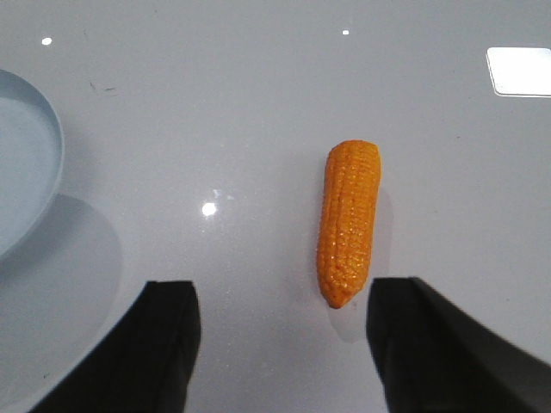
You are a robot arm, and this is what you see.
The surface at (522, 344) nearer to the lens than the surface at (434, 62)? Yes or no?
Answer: Yes.
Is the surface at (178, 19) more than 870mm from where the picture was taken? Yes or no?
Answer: No.
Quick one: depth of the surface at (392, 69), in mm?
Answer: 439mm.
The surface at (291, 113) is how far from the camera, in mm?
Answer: 415mm.
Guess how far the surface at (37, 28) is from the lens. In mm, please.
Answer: 508mm.
